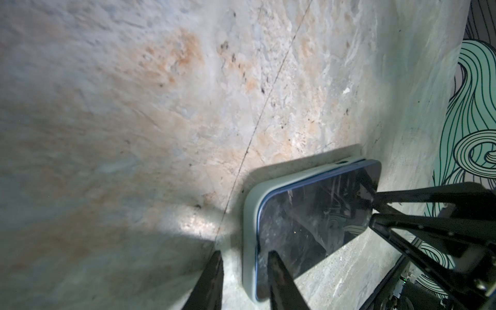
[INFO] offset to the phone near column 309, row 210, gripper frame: Right: 44 mm, up: 8 mm and forward: 27 mm.
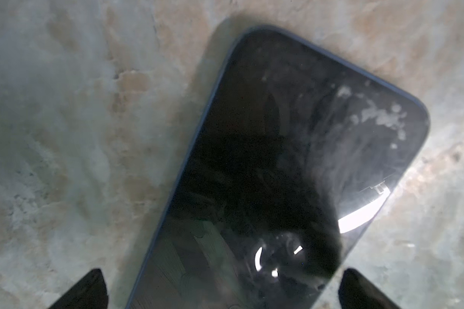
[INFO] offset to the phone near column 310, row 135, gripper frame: Right: 31 mm, up: 49 mm and forward: 15 mm.
